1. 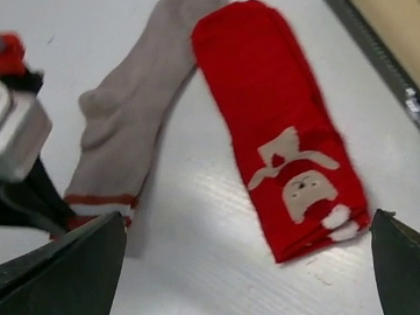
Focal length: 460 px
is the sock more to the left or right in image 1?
Right
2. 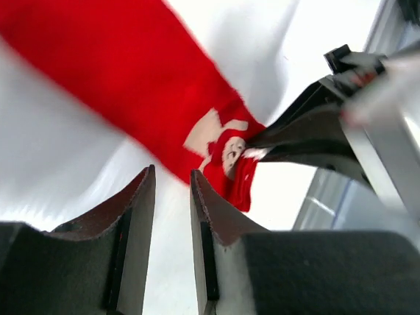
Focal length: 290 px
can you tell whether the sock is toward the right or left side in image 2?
Left
